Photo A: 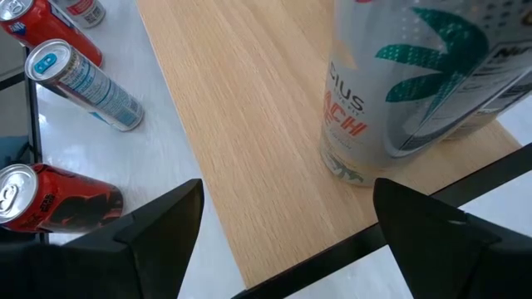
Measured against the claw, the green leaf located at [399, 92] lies right.
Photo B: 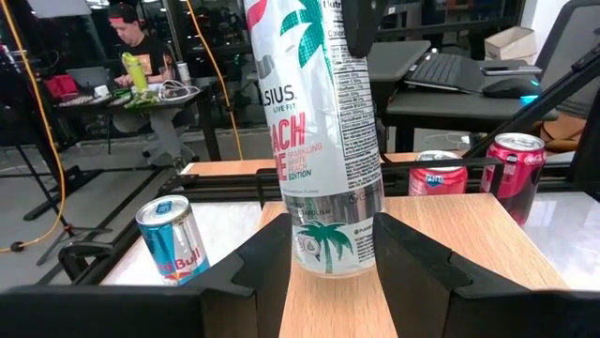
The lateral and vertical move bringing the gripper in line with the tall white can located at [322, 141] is zero centimetres left and two centimetres up.
